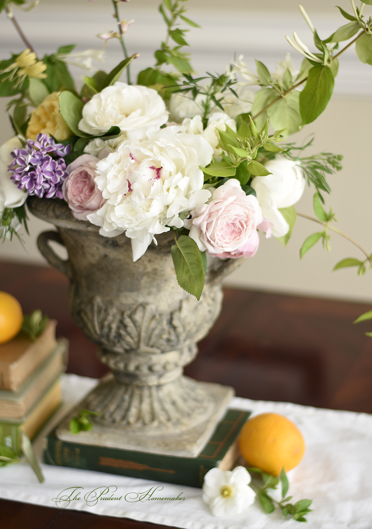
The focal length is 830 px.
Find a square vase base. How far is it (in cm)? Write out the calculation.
Pixel: (152, 440)
Opposite edges: (60, 439), (219, 420)
Apparent size = sqrt((219 - 60)**2 + (439 - 420)**2) = 160 px
Real size ~ 18.3 cm
Depth = focal length * real size / apparent size = 830 * 18.3 / 160 = 94.9 cm
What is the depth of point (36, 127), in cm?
87.5
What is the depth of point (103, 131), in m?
0.832
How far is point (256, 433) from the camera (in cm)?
91.2
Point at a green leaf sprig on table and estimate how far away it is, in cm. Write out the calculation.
Pixel: (283, 504)
Opposite edges: (247, 468), (306, 520)
Apparent size = sqrt((306 - 247)**2 + (520 - 468)**2) = 79 px
Real size ~ 8.3 cm
Depth = focal length * real size / apparent size = 830 * 8.3 / 79 = 87.2 cm
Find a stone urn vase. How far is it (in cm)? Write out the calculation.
Pixel: (137, 336)
Opposite edges: (61, 201), (188, 455)
Apparent size = sqrt((188 - 61)**2 + (455 - 201)**2) = 284 px
Real size ~ 32.2 cm
Depth = focal length * real size / apparent size = 830 * 32.2 / 284 = 94.1 cm
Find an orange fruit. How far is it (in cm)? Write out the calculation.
Pixel: (271, 443)
Opposite edges: (242, 430), (302, 456)
Apparent size = sqrt((302 - 242)**2 + (456 - 430)**2) = 65 px
Real size ~ 7.2 cm
Depth = focal length * real size / apparent size = 830 * 7.2 / 65 = 91.9 cm
